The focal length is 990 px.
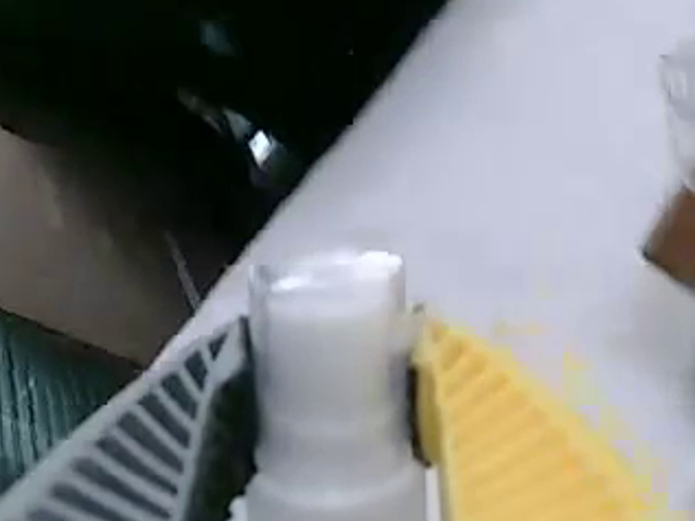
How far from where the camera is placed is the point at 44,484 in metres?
0.096

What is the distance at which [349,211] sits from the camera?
56.1cm

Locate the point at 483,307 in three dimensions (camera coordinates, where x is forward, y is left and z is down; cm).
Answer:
(45.3, -6.2, 2.1)

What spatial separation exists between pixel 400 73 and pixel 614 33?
0.148m

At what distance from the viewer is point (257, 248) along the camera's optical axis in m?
0.613

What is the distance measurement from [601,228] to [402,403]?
0.312 metres

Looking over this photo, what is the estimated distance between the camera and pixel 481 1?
21.38 inches

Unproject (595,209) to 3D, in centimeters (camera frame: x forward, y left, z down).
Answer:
(42.7, -10.7, -2.2)

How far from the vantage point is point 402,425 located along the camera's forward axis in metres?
0.126

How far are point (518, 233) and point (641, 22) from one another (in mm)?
114

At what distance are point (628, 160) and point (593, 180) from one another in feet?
0.059

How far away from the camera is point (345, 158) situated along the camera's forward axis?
1.916 feet

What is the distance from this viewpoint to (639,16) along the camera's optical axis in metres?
0.454

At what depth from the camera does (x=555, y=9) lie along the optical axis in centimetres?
49.8

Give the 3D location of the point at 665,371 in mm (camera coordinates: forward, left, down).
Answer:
(363, -115, 40)

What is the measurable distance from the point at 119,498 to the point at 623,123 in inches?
14.94

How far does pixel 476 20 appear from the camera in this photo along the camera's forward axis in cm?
54.1

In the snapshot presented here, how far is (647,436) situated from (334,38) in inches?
18.98
